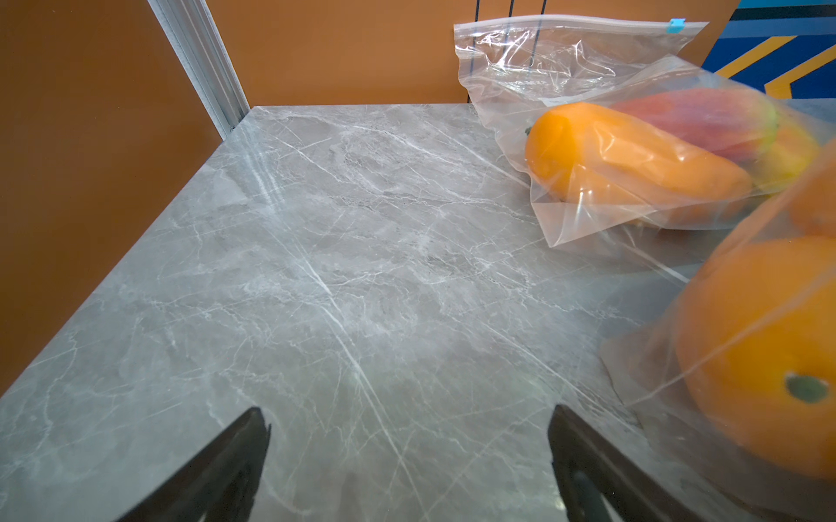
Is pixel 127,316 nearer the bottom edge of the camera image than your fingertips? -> No.
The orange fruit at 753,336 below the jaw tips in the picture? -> No.
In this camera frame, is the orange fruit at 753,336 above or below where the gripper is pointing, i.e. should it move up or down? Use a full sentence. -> To point right at the orange fruit at 753,336, the image-frame shift for the gripper is up.
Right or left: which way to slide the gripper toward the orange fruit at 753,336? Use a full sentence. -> The lateral correction needed for the orange fruit at 753,336 is to the right.
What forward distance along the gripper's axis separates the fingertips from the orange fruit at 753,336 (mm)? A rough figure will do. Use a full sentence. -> The orange fruit at 753,336 lies ahead of the gripper tips, along the gripper axis, by 11 mm.
